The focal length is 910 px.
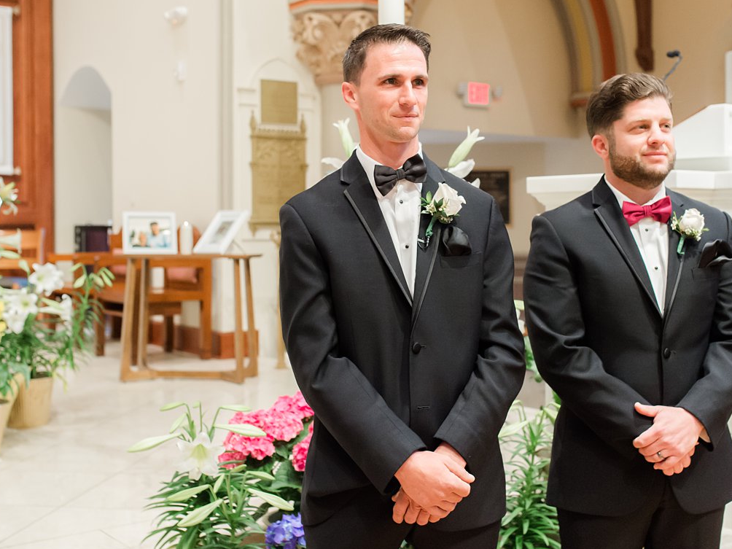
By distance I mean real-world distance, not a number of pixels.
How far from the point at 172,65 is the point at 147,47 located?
0.47 m

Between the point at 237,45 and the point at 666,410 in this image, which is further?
the point at 237,45

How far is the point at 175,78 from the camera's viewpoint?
742 centimetres

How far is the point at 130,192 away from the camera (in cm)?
808

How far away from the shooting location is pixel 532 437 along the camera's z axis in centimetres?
288

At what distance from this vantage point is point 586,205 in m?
2.03

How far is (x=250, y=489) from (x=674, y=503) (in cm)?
107

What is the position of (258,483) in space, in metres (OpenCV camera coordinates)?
(-0.30, 0.58, 2.59)

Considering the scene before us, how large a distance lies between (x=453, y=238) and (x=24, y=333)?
3.35m

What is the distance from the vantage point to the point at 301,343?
67.5 inches

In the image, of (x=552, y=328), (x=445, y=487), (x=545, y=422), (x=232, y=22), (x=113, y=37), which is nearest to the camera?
(x=445, y=487)

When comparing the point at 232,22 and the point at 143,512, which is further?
the point at 232,22

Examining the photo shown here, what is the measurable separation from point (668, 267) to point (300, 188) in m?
5.39

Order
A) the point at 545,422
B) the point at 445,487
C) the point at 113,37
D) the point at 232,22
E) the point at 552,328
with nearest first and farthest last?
1. the point at 445,487
2. the point at 552,328
3. the point at 545,422
4. the point at 232,22
5. the point at 113,37

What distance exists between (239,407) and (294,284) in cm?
85

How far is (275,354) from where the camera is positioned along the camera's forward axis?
717cm

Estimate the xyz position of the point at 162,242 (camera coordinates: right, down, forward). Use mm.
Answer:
(-1435, -229, 6536)

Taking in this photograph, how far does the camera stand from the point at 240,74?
6933 mm

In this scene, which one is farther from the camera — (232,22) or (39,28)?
(39,28)

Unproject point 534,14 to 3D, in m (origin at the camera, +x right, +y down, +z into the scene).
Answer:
(1.88, -2.89, 9.98)

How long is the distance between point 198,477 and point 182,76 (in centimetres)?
533

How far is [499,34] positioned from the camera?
973 cm

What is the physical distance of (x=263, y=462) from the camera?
2661 millimetres
